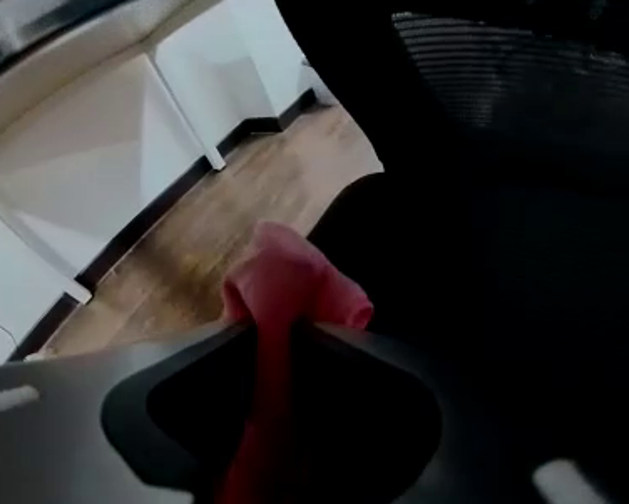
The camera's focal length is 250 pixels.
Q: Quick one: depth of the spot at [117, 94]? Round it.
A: That's 71 cm.
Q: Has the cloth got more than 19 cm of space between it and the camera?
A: No.
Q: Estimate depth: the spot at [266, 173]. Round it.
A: Its depth is about 109 cm.
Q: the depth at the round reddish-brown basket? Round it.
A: I don't see the round reddish-brown basket anywhere in the frame.
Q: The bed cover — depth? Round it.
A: I can't spot any bed cover.
